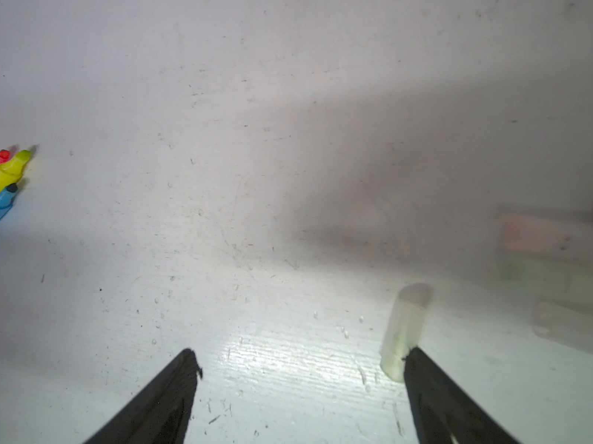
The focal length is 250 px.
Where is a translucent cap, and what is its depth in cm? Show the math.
Location: (405, 330)
Opposite edges: (389, 378), (417, 283)
Span in the image = sqrt((417 - 389)^2 + (378 - 283)^2) = 99 px
Real span: about 5.3 cm
Depth = focal length * real span / span in the image = 250 * 5.3 / 99 = 13.4 cm
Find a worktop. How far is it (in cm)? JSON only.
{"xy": [294, 154], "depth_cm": 15.3}
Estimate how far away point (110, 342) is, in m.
0.196
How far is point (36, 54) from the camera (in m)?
0.213
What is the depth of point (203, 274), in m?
0.172
